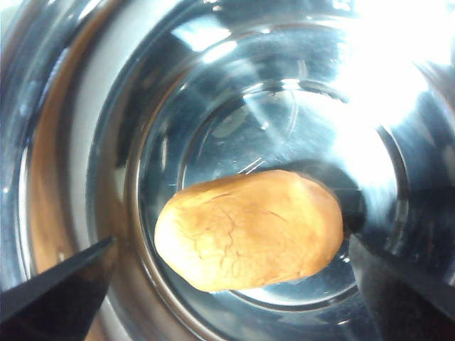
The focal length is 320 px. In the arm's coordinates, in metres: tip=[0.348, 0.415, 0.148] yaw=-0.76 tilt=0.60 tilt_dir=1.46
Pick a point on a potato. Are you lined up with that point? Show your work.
Potato: at (249, 227)
Going straight down, the gripper lands at: (242, 244)
Error right in the image ≈ 0.003 m
Error up in the image ≈ 0.007 m
Image right, in the arm's axes = (cos(yaw), sin(yaw)) = (cos(-0.76), sin(-0.76)) = (0.725, -0.689)
Image up, in the arm's axes = (-sin(yaw), cos(yaw)) = (0.689, 0.725)
Move = error right × image right + error up × image up = 0.003 × (0.725, -0.689) + 0.007 × (0.689, 0.725) = (0.007, 0.003) m
Target = tip + move = (0.348, 0.415) + (0.007, 0.003) = (0.355, 0.418) m
Distance to move = √(0.007² + 0.003²) = 0.008 m
Lined up (within 0.02 m)? 0.008 < 0.02, so yes
